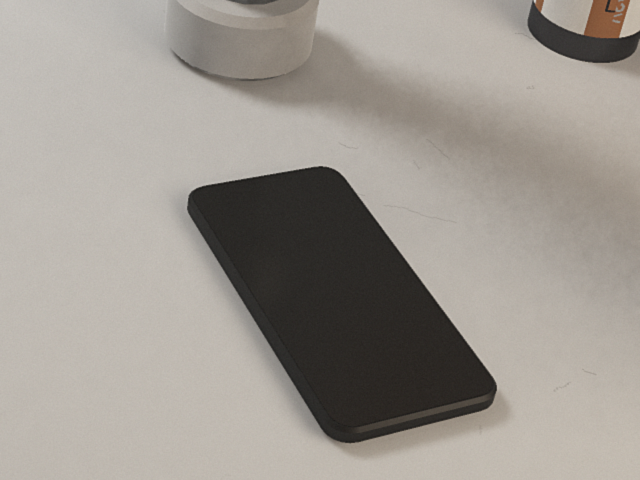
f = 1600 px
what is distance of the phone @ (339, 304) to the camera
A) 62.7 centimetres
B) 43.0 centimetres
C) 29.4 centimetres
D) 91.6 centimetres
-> A
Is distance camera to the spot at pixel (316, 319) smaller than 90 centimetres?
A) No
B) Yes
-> B
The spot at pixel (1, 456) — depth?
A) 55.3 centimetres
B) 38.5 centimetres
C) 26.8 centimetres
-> A
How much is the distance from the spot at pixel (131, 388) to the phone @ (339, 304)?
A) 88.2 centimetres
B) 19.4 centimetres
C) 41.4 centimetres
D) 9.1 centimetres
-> D
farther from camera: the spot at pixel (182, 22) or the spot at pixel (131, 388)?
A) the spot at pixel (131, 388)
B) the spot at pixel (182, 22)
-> B
